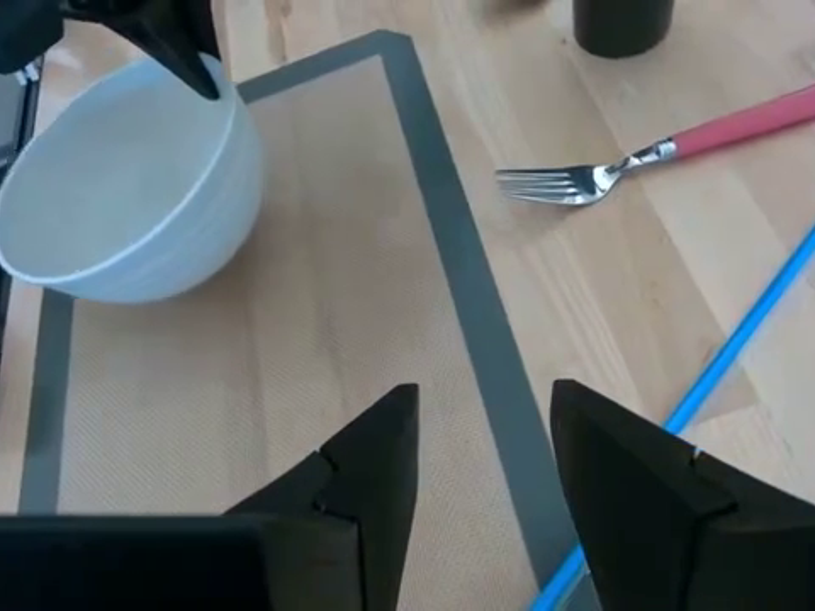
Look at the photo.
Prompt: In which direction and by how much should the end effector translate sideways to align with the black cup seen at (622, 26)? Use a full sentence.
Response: Laterally, the black cup seen at (622, 26) lies away from the gripper tips by 0.104 meters right.

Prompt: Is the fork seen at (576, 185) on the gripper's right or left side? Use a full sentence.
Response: To reach the fork seen at (576, 185), the hand has to go right.

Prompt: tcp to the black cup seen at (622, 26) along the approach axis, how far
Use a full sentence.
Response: In the gripper's forward direction, the gap from the tips to the black cup seen at (622, 26) measures 0.269 meters.

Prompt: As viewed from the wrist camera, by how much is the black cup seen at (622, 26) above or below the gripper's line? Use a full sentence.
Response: Measured in the wrist cam image, the black cup seen at (622, 26)'s vertical distance from the end effector's aim line is 0.099 meters up.

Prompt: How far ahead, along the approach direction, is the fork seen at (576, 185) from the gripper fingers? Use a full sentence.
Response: The remaining forward travel before the fingers are even with the fork seen at (576, 185) is 0.218 meters.

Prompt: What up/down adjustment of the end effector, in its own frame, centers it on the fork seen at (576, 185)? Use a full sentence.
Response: In the gripper's frame, the fork seen at (576, 185) sits relative to its pointing line, up or down, at 0.012 meters up.

